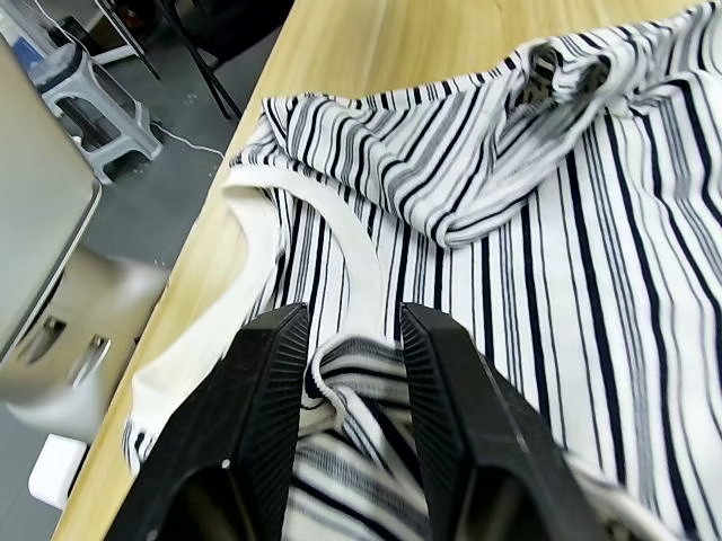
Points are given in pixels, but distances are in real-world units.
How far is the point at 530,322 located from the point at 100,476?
19.8 cm

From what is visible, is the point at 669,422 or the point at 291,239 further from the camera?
the point at 291,239

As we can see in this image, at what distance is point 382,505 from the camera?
10.5cm

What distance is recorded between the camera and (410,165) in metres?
0.177

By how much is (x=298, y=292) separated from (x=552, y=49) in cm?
16.4

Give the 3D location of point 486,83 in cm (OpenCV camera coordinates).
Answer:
(6.8, -11.1, 18.6)

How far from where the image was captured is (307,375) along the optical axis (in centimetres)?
11.7

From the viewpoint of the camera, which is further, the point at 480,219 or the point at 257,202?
the point at 257,202

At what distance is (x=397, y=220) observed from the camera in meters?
0.170

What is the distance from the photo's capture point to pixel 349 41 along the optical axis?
0.281 metres

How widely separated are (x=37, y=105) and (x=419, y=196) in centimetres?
17.2

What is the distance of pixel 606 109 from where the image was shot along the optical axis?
0.529 ft

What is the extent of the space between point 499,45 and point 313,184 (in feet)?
0.515

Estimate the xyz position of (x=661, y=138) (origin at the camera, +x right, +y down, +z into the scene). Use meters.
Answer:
(0.132, -0.066, 0.149)

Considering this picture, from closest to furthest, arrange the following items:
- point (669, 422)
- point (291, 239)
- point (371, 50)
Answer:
point (669, 422) < point (291, 239) < point (371, 50)

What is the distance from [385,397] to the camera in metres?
0.115

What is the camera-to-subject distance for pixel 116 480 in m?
0.152

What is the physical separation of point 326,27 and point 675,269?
320mm

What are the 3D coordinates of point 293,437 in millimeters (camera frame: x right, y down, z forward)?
(-15, 34, 79)

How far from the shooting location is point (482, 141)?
0.171m

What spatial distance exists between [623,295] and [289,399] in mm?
121

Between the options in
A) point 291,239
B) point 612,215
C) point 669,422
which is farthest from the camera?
point 291,239

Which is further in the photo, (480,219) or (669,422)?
(480,219)
